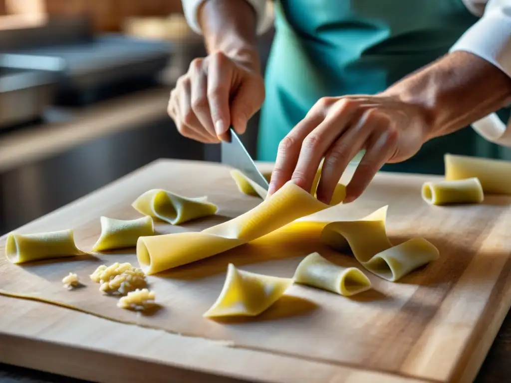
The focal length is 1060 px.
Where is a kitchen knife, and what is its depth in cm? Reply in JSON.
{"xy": [241, 159], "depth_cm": 109.7}
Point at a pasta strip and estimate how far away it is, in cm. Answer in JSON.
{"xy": [379, 246], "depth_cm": 94.6}
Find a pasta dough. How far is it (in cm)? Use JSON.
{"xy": [227, 231], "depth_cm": 95.2}
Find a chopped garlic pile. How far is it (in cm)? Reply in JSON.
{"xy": [119, 278], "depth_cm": 87.2}
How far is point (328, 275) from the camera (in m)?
0.869
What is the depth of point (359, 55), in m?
1.266
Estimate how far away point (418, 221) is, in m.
1.040
